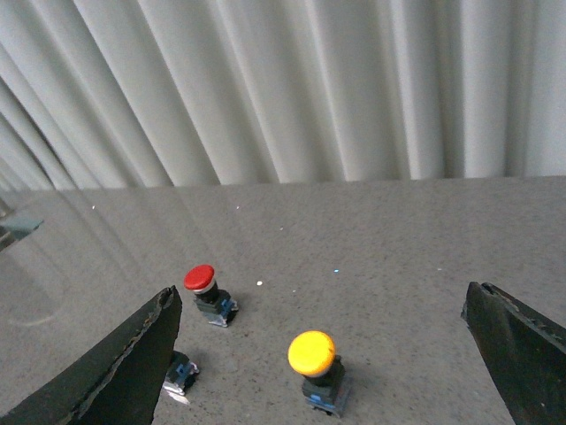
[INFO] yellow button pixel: (316, 367)
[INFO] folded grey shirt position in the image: No folded grey shirt in view.
